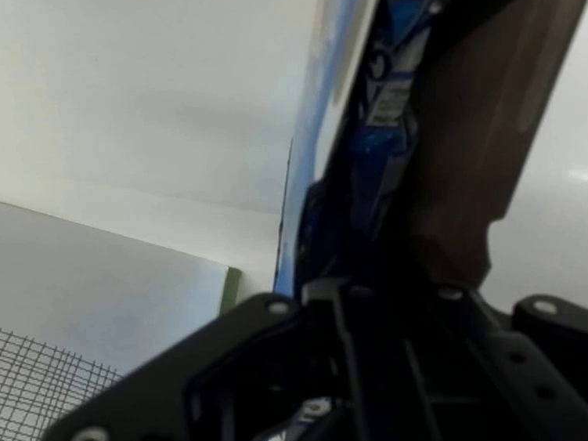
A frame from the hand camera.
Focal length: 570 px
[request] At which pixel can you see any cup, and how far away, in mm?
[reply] I don't see the cup anywhere in the frame.
